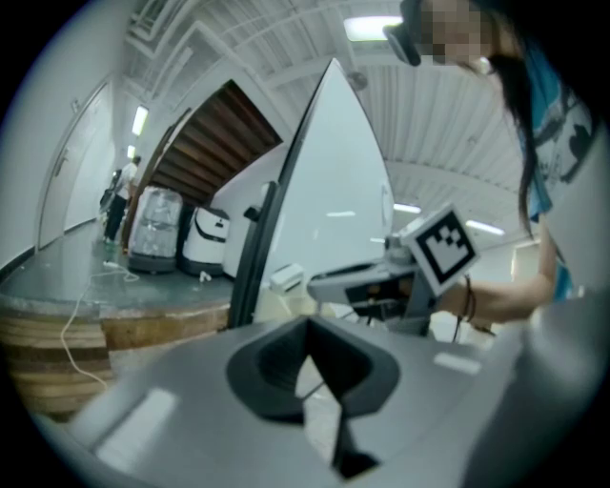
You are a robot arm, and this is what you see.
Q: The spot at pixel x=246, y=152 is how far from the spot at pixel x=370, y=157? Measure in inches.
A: Approximately 95.4 in.
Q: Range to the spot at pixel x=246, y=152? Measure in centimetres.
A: Approximately 217.2 cm.
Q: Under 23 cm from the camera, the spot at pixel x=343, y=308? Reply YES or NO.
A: NO.
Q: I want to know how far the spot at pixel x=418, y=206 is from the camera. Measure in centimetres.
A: Approximately 289.2 cm.
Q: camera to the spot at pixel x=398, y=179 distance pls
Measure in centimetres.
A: Approximately 234.2 cm.
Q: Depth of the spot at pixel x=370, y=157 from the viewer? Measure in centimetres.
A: Approximately 56.2 cm.
